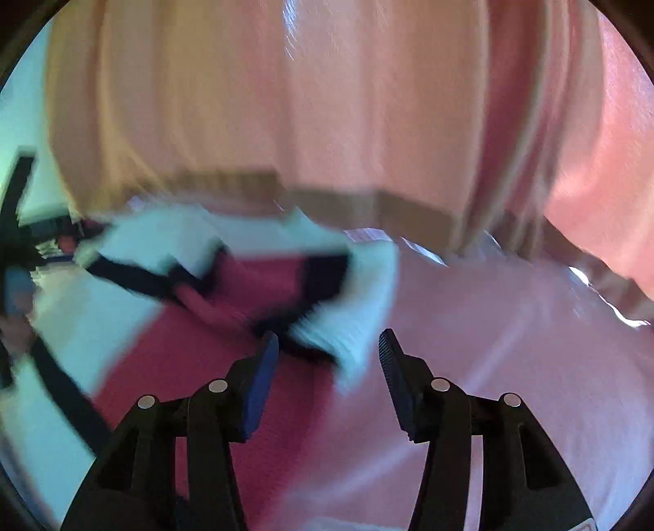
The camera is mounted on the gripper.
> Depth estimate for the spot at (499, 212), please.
26.8 centimetres.
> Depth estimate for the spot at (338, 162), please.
29.1 centimetres.
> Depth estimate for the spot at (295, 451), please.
15.0 centimetres.
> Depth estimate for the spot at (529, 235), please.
28.9 centimetres.
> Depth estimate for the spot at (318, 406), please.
17.8 centimetres.
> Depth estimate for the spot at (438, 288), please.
27.9 centimetres.
